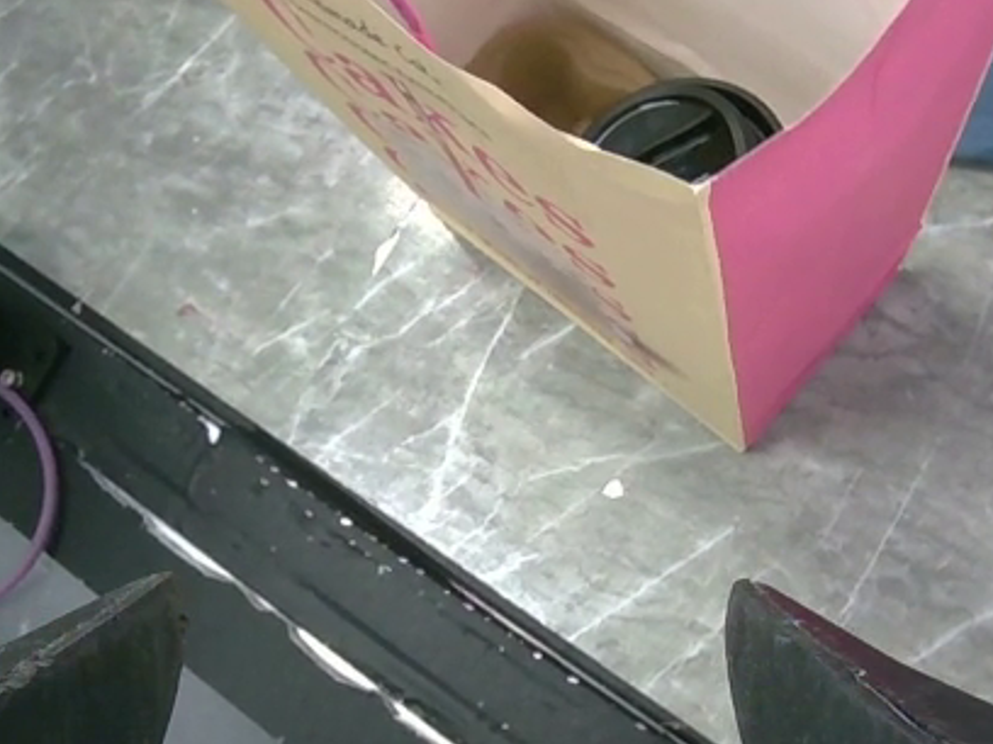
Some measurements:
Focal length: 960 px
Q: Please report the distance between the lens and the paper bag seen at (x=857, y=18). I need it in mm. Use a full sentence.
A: The distance between the camera and the paper bag seen at (x=857, y=18) comes out to 297 mm.
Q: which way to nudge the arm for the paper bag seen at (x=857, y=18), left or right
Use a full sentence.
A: In this image, the paper bag seen at (x=857, y=18) sits on the gripper's right.
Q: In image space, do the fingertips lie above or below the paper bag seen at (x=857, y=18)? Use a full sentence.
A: The fingertips appear below the paper bag seen at (x=857, y=18) in the camera image.
